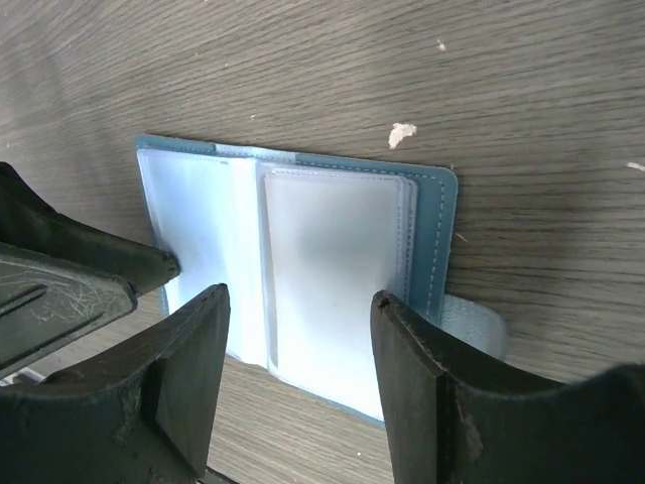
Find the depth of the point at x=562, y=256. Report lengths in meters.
It's roughly 0.121 m from the lens.
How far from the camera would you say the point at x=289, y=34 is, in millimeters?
151 mm from the camera.
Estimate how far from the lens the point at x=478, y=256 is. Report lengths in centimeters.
Its depth is about 13.4 cm.
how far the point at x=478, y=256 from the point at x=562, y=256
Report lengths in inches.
That's roughly 0.9 in.
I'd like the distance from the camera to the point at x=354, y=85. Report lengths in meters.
That's 0.143 m.
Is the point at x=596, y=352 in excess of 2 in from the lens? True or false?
True
